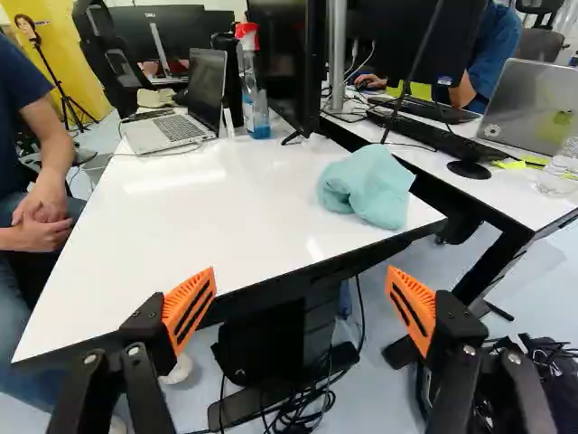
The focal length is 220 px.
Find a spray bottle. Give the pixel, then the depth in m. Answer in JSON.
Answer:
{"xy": [254, 90], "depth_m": 0.590}

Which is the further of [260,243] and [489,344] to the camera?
[489,344]

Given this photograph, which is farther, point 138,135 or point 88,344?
point 138,135

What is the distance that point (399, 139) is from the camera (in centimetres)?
64.0

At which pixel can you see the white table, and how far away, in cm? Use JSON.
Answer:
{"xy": [209, 218], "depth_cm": 37.4}

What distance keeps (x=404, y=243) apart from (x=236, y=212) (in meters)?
0.30

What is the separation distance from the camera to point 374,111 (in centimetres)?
78.1

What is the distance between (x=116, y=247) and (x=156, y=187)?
0.17 m

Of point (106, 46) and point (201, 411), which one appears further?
point (106, 46)

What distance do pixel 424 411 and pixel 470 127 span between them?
1.02 meters

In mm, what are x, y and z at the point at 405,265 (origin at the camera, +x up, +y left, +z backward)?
(-234, -641, -1272)

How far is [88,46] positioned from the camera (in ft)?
3.73

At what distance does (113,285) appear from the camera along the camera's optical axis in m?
0.27

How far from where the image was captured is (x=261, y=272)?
29.1 centimetres

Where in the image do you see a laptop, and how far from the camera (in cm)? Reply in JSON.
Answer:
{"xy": [185, 122], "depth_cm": 74.2}

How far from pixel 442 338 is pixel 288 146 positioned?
58.8 centimetres

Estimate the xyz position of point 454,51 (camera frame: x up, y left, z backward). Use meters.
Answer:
(0.420, -0.378, -0.505)

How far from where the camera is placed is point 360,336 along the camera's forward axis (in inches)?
38.23

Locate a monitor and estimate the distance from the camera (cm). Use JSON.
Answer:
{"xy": [287, 63], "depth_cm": 54.7}

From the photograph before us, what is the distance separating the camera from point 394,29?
0.60 metres

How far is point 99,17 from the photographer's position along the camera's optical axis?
107.9cm

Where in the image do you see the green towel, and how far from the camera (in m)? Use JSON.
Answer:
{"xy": [369, 185], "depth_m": 0.405}
